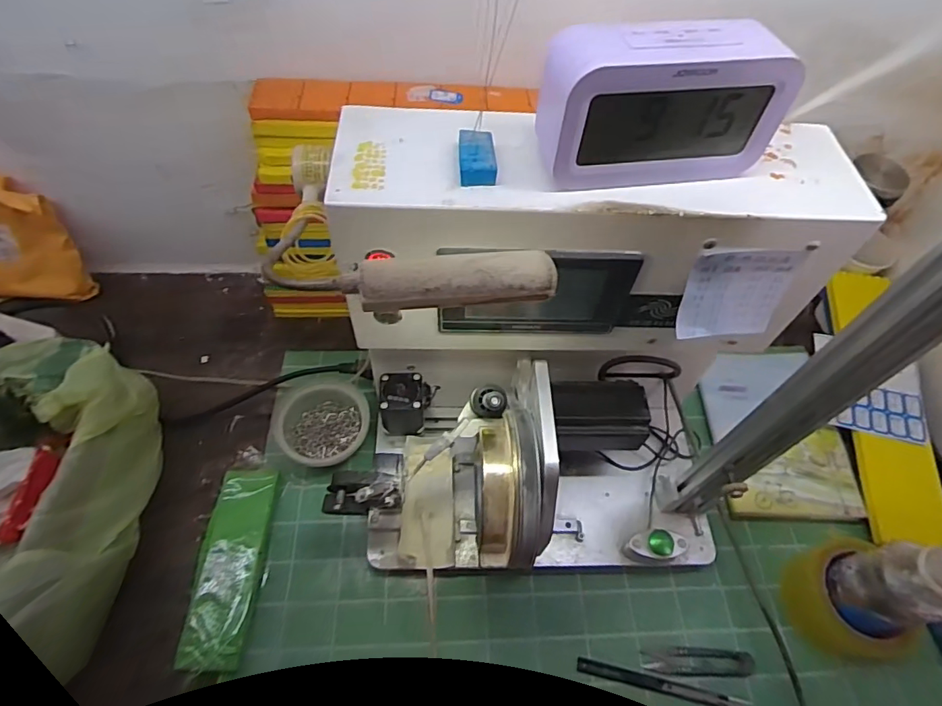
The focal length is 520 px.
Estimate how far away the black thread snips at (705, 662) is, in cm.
48.8
